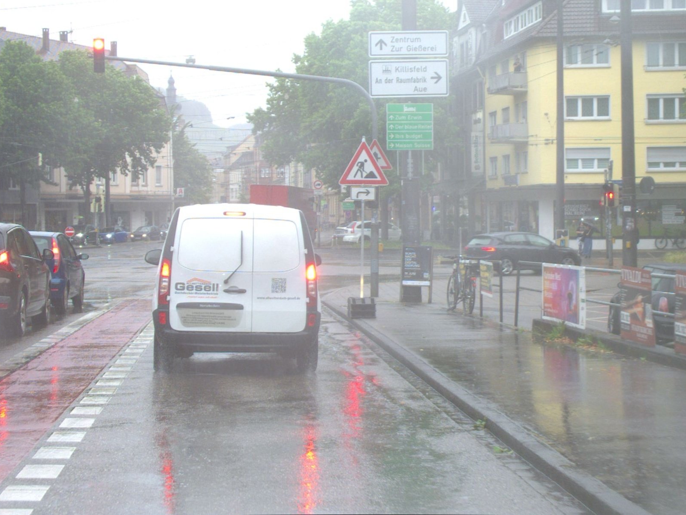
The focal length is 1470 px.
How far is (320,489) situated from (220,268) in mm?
2427

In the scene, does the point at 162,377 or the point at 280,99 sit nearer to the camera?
the point at 162,377

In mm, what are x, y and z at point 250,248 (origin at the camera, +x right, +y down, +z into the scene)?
(-935, -92, 14841)

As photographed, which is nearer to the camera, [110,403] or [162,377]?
[110,403]

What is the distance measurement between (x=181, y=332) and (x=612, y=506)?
7.63 meters

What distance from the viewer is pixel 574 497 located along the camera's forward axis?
8.59 m

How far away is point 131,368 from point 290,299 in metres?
1.73

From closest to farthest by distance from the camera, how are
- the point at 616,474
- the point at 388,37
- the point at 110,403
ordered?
the point at 616,474 < the point at 110,403 < the point at 388,37

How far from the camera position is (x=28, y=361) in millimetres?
16663

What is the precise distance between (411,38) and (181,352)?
18560mm

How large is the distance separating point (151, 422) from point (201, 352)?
2924mm

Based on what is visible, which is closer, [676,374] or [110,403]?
[110,403]

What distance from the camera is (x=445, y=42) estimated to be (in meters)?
32.3

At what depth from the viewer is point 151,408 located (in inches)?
577

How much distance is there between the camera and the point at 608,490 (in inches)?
324

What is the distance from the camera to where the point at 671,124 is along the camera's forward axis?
76904 mm

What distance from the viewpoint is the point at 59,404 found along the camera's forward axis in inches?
506

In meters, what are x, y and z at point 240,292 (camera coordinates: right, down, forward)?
(-1.03, 0.35, 14.79)

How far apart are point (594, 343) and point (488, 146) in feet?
48.4

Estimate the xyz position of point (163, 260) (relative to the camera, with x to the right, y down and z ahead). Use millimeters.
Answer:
(-2126, 39, 17384)

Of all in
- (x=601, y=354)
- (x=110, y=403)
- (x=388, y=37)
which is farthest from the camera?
(x=388, y=37)

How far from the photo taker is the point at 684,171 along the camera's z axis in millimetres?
76793

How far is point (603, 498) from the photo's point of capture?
809 centimetres
